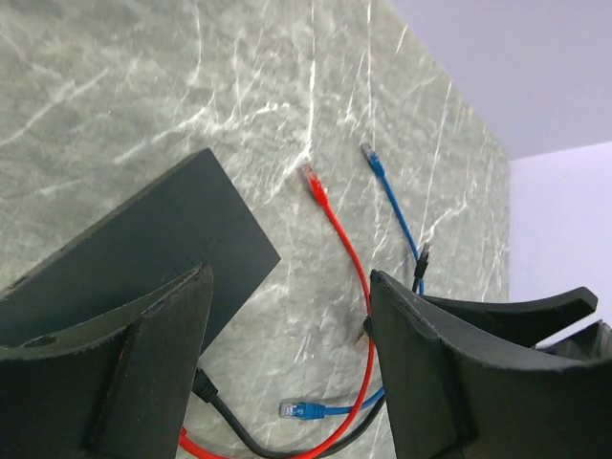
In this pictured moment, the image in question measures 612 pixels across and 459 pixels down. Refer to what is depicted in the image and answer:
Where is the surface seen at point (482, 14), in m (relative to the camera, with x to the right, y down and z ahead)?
(0.236, -0.288, 0.491)

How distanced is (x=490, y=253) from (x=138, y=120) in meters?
0.666

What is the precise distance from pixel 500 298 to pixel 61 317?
753 millimetres

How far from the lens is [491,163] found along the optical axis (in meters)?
0.748

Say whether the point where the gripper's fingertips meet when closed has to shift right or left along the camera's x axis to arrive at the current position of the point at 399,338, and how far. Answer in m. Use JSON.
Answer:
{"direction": "right", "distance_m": 0.033}

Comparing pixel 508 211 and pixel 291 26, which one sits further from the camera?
pixel 508 211

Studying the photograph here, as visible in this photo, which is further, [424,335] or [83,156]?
[83,156]

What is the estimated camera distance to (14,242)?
191 mm

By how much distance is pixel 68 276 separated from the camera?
18.4 centimetres

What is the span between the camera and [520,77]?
1.974ft

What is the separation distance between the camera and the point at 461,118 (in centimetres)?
64.8

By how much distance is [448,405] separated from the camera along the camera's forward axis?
2.73 inches

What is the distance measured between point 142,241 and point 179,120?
0.319 feet

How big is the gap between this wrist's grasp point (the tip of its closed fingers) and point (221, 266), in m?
0.112

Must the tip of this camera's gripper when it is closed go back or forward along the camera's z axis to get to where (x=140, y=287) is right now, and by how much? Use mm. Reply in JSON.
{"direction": "forward", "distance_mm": 60}

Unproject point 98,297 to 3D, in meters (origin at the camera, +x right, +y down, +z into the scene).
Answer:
(-0.107, 0.034, 0.193)

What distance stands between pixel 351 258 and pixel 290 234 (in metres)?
0.091

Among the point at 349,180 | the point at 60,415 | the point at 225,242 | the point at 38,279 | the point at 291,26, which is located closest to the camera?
the point at 60,415

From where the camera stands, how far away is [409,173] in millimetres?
498

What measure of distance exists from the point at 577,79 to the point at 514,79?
0.294ft

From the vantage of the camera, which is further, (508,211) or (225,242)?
(508,211)

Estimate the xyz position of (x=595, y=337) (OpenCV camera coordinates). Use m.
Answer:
(0.148, 0.054, 0.189)

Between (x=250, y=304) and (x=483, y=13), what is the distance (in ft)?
1.597

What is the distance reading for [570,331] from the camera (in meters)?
0.211

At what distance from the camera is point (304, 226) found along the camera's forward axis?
34.6cm

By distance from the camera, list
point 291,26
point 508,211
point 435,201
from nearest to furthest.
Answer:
1. point 291,26
2. point 435,201
3. point 508,211

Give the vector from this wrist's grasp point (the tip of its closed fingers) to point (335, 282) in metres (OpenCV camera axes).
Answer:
(0.036, 0.033, 0.224)
